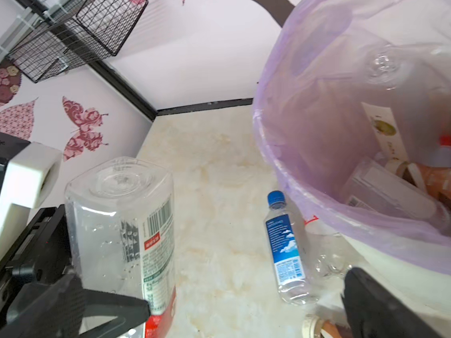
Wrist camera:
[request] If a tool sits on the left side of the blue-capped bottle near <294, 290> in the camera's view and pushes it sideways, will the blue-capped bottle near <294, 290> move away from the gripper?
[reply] yes
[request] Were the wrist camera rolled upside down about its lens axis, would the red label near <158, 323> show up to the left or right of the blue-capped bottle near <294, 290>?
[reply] right
